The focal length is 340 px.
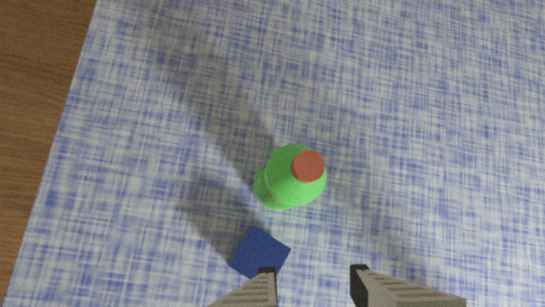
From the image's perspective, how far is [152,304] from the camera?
1.313 ft

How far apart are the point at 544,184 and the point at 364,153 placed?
0.304 metres

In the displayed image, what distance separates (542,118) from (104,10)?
2.295 ft

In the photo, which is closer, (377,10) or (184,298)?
(184,298)

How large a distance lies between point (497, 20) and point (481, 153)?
9.89 inches

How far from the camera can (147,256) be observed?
0.411 m

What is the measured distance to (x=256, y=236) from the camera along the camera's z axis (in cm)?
38.8

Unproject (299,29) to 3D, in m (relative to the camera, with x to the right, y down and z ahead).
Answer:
(0.041, -0.188, 0.518)

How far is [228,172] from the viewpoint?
1.479 feet

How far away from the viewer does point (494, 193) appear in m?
0.519

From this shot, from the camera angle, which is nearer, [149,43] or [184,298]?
[184,298]

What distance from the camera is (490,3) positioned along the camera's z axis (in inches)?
23.70

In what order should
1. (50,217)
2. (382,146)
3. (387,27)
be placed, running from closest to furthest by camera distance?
(50,217) < (382,146) < (387,27)

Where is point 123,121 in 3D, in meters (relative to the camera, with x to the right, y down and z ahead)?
(-0.192, -0.041, 0.440)

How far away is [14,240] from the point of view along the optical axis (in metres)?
1.096

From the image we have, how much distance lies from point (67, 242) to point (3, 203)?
0.960 metres

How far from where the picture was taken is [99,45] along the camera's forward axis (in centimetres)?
45.6
